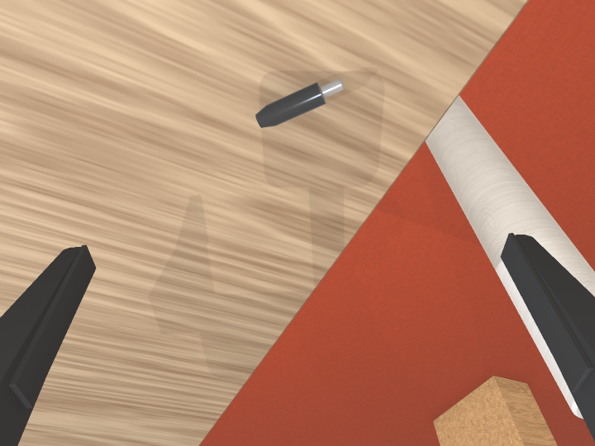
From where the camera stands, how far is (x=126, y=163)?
0.241 m

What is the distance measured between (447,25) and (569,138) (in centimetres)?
110.7

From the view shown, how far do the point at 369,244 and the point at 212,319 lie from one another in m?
1.023

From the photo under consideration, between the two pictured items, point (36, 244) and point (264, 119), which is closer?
point (264, 119)

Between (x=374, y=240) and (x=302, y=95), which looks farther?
(x=374, y=240)

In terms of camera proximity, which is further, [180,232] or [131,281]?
[131,281]

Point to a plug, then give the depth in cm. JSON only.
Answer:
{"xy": [297, 103], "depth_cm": 21.5}

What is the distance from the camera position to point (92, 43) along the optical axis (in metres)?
0.201

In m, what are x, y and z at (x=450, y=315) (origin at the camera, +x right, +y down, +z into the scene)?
(0.527, 0.317, 1.564)

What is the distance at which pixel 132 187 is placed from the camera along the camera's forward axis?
0.827 feet

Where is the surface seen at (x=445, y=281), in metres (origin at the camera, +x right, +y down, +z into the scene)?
(0.471, 0.185, 1.446)

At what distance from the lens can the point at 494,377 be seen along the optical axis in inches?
72.35

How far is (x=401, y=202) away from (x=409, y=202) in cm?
2.3

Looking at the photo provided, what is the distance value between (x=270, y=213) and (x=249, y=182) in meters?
0.025

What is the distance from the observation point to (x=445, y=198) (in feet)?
4.016

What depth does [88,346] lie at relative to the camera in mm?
343

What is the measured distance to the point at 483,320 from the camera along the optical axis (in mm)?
1596

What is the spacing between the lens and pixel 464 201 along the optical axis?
0.637 m
